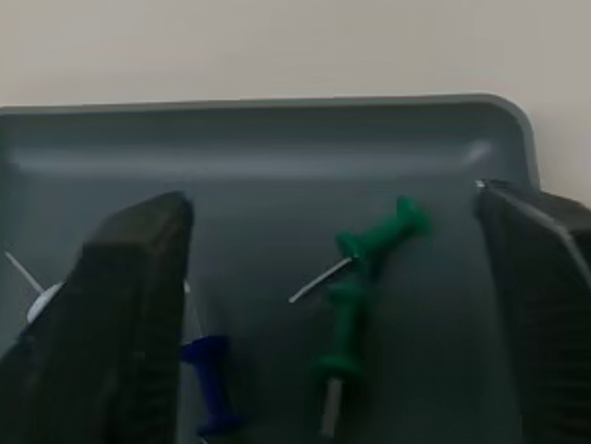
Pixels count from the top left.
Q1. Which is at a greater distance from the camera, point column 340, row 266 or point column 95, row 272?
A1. Point column 340, row 266.

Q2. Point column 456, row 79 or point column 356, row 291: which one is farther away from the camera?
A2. Point column 456, row 79.

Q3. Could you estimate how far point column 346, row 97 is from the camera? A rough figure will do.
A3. 0.13 metres.

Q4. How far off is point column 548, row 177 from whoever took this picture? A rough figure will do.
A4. 0.13 metres.

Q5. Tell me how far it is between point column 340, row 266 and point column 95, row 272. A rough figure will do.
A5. 0.05 metres.

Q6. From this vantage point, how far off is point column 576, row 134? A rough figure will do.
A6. 0.13 metres.

